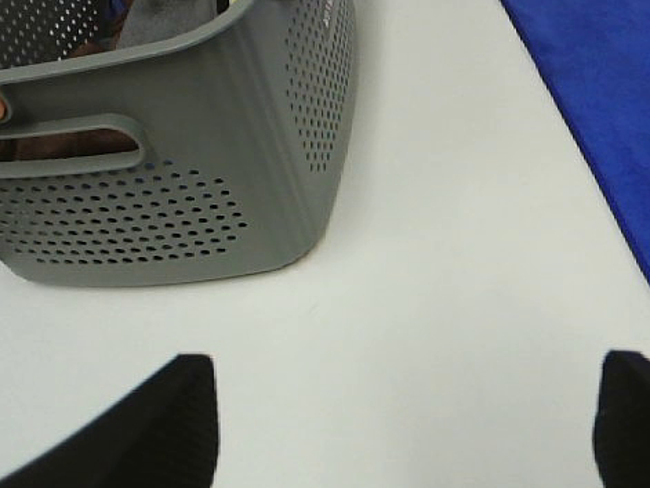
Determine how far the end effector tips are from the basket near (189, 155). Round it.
roughly 28 centimeters
